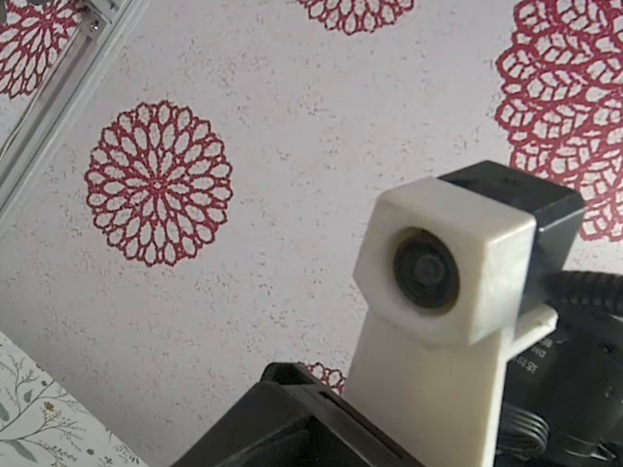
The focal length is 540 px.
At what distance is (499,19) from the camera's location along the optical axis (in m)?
0.727

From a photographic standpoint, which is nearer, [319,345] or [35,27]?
[35,27]

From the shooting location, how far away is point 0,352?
61.7 centimetres

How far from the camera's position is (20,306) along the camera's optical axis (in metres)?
0.727

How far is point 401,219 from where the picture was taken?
0.142m

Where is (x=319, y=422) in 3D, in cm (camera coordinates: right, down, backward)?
(0.1, 5.5, -16.7)

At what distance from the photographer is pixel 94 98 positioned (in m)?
0.721

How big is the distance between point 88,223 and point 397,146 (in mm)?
426

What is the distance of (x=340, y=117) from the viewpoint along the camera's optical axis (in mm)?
729

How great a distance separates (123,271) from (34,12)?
32.2cm

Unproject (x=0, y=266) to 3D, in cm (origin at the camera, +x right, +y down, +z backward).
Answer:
(-45.9, 4.3, -72.4)

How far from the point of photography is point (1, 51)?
1.897ft

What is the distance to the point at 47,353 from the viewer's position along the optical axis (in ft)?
2.393

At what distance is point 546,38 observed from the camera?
2.390 feet

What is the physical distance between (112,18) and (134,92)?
0.088 meters

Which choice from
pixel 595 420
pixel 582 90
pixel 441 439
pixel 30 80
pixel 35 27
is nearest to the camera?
pixel 441 439

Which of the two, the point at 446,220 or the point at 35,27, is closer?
the point at 446,220

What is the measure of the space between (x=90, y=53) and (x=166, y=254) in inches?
10.52

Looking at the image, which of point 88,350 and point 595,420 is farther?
point 88,350

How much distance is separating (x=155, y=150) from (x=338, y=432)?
2.054 feet

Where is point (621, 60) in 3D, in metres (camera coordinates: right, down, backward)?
(0.341, -0.179, -0.730)

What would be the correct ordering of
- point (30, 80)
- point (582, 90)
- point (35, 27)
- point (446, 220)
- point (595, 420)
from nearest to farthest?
point (446, 220), point (595, 420), point (35, 27), point (30, 80), point (582, 90)

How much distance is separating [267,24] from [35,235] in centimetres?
41.9
